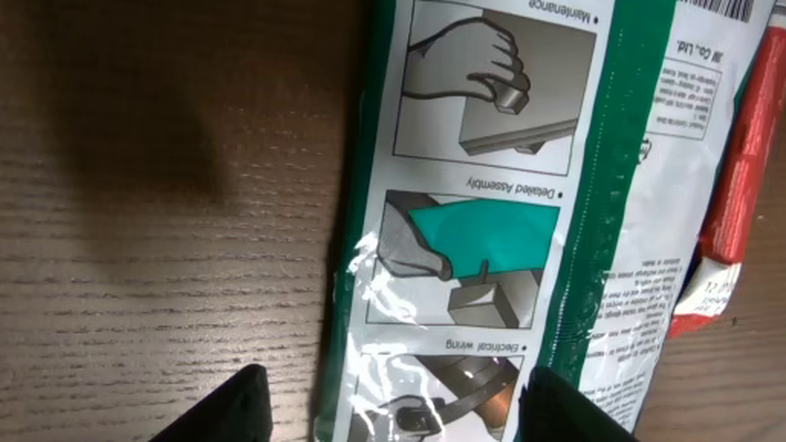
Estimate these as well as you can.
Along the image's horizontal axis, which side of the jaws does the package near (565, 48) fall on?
right
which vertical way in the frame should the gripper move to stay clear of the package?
down
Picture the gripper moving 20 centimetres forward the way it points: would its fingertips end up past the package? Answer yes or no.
yes
